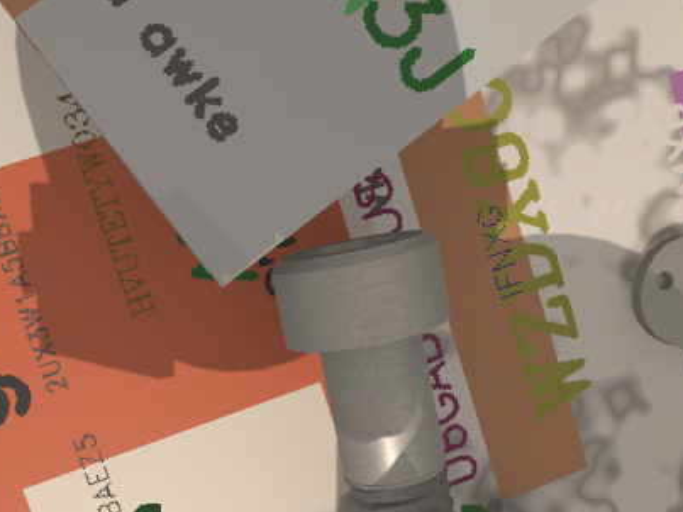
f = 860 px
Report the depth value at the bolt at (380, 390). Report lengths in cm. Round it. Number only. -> 15
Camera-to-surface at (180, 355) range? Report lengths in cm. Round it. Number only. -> 17
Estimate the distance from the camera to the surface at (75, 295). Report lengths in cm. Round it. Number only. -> 16
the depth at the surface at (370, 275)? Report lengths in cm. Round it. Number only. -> 14
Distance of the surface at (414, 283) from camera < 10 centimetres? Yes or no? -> no
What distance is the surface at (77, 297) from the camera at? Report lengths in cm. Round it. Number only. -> 16
